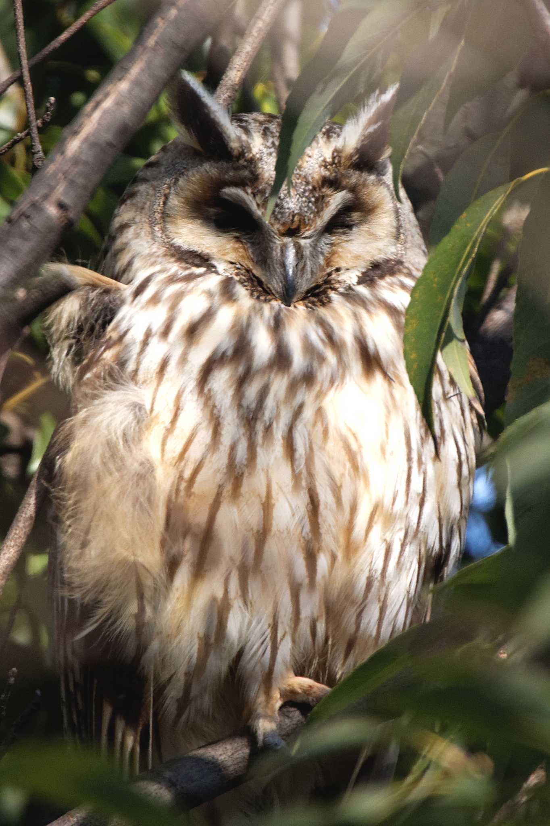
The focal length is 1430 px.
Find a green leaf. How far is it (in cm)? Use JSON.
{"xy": [442, 291], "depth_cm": 56.0}
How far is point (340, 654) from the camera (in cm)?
67.1
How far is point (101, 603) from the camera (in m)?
0.650
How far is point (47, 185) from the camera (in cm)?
48.8
